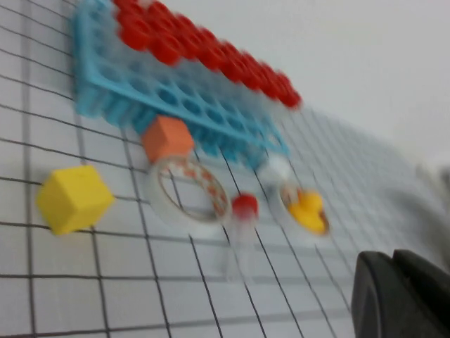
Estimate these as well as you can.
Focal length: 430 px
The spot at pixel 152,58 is 3 inches above the tabletop.
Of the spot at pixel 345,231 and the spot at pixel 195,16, the spot at pixel 195,16 is higher.
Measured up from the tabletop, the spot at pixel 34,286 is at 0 inches.
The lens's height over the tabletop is 10 inches.
